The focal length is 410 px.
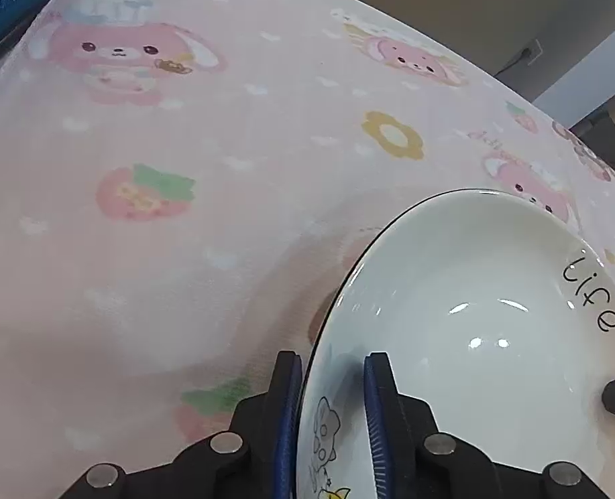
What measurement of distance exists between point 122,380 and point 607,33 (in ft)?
4.786

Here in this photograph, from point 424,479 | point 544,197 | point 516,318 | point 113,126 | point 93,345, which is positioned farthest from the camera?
point 544,197

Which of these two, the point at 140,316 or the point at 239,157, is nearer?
the point at 140,316

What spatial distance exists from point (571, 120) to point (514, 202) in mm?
1487

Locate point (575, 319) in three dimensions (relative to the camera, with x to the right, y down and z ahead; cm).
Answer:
(13.6, 3.5, 17.5)

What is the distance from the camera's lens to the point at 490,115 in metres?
0.232

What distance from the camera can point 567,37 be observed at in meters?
1.076

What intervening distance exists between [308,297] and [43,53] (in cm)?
15.2

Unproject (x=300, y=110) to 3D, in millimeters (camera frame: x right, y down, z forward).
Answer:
(-4, -60, 172)

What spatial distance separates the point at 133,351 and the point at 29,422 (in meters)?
0.041

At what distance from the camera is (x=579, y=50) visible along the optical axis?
1024 mm

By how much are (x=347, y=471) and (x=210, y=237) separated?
0.286ft

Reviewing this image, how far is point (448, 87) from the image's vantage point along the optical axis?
226 mm

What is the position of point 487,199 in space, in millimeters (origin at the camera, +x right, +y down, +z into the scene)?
(74, -21, 158)

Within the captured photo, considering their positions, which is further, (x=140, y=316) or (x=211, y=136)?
(x=211, y=136)

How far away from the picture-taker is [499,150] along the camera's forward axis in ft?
0.721

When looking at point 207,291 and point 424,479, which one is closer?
point 424,479

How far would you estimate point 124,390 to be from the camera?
0.350 ft

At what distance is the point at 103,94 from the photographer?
140mm

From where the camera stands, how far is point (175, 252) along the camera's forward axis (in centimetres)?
12.9

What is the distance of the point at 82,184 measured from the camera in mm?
125

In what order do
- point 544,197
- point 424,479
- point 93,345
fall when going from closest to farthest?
1. point 424,479
2. point 93,345
3. point 544,197

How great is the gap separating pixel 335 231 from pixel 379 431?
84 mm
